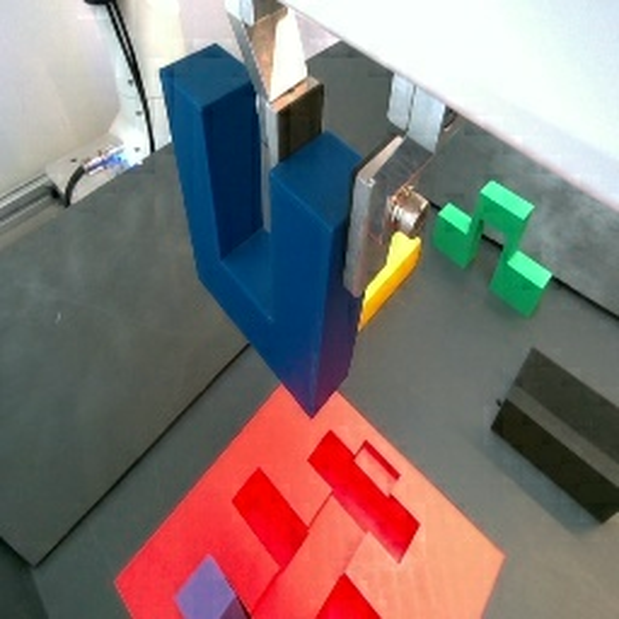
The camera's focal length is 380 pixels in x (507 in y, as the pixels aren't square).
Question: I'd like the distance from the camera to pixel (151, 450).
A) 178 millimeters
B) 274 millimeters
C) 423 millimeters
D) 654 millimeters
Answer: C)

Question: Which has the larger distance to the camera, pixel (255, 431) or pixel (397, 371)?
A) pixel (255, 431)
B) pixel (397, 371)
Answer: B)

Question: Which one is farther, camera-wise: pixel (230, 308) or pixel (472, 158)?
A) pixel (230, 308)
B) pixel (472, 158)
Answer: B)

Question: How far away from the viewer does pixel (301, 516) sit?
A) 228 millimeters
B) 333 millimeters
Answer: B)

